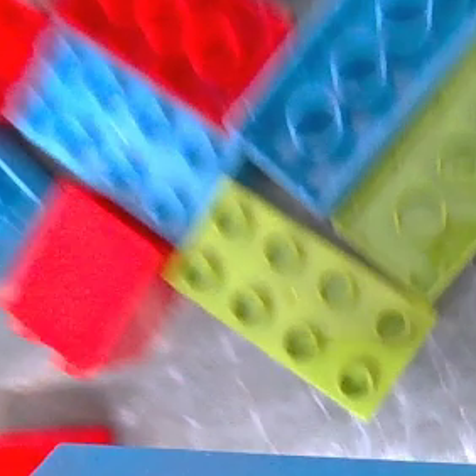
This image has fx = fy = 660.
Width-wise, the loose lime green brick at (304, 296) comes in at 0.032m.
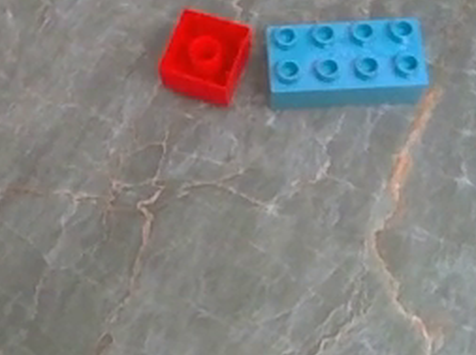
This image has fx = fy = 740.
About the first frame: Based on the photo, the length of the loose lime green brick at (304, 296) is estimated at 0.062m.
